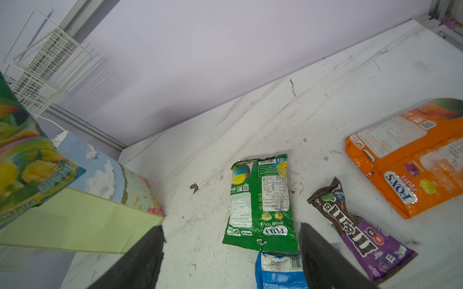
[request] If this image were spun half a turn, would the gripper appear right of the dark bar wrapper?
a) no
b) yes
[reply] b
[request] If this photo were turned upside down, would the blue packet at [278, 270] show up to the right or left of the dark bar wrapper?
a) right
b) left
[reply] a
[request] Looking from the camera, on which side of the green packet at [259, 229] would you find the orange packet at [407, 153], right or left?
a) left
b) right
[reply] b
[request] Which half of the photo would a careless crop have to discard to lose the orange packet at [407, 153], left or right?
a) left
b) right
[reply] b
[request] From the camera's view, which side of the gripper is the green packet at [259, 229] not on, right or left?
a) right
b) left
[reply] b
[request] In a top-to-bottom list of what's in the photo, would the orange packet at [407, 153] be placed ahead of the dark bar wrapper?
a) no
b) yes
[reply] b
